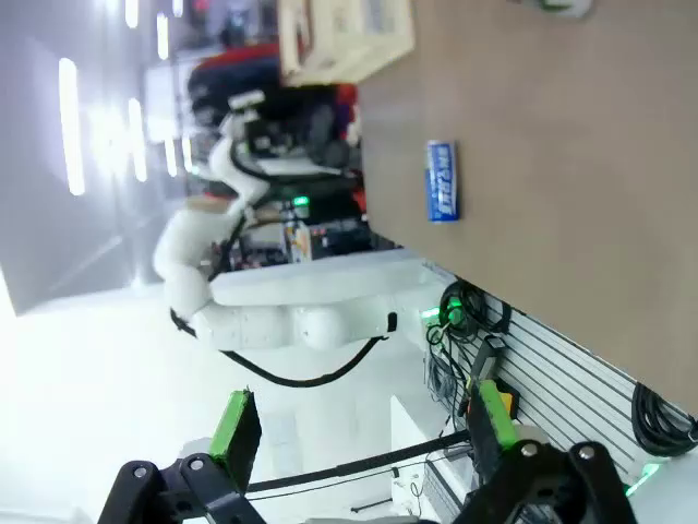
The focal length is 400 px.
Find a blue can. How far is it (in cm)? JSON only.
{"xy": [442, 177], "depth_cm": 60.4}
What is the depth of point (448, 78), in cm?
57.9
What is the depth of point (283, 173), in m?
1.648
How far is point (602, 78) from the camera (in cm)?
30.7
